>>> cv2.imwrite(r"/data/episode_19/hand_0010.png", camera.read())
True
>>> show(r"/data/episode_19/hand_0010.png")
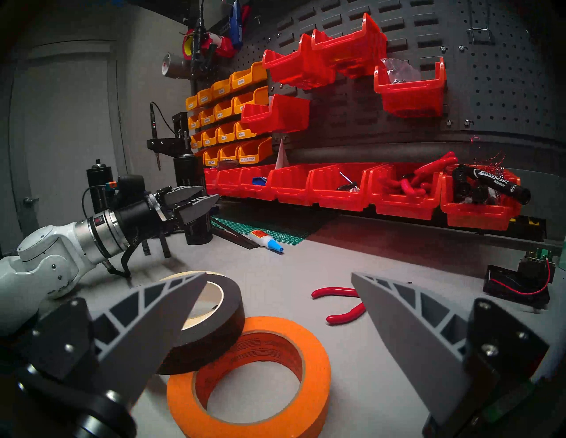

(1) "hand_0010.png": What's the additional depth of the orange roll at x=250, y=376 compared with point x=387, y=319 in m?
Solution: ~0.094 m
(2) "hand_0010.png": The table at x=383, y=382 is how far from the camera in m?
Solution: ~0.155 m
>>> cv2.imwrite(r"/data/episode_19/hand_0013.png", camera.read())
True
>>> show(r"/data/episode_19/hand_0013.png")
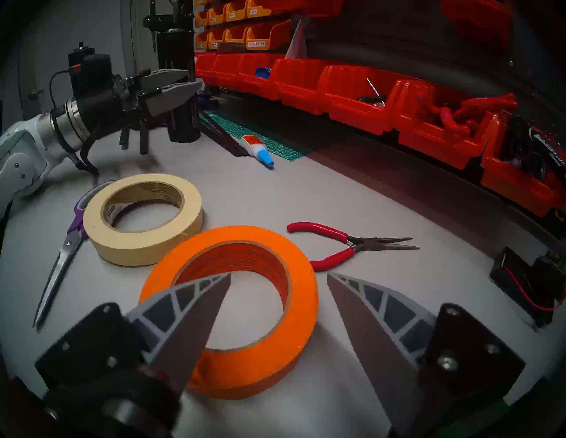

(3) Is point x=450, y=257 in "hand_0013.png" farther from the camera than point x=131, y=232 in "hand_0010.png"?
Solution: no
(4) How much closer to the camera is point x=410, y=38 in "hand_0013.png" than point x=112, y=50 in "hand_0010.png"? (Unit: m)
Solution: 1.344 m
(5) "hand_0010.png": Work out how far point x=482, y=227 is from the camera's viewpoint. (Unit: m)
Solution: ~0.244 m
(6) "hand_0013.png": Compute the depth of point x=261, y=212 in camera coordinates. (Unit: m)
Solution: ~0.256 m
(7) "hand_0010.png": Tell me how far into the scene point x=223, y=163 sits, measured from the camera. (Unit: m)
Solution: ~0.638 m
